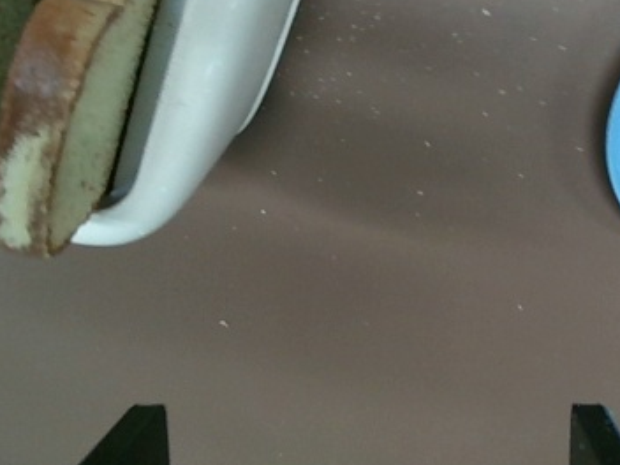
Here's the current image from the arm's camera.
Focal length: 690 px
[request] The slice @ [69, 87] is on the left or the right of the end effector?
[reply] Hmm, left.
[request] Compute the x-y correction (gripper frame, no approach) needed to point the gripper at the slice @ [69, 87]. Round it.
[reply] Move 9cm to the left and 8cm up.
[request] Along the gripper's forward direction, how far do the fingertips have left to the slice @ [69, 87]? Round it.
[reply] 4cm more.
